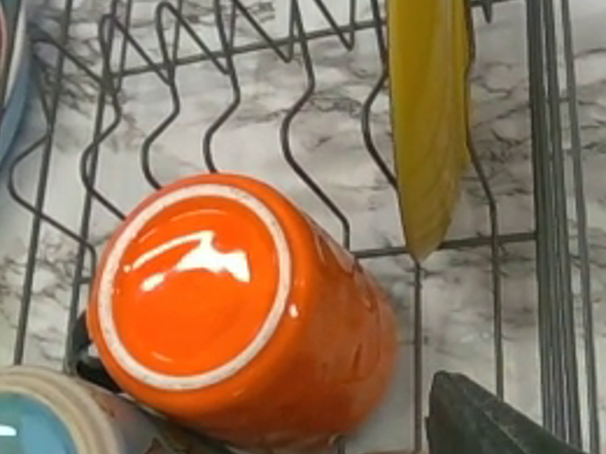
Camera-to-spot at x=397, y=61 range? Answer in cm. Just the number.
26.9

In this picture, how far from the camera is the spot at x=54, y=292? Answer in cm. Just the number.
45.3

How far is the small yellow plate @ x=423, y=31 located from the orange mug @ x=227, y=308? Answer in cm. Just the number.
10.2

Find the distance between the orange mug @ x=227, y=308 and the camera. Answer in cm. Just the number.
28.7

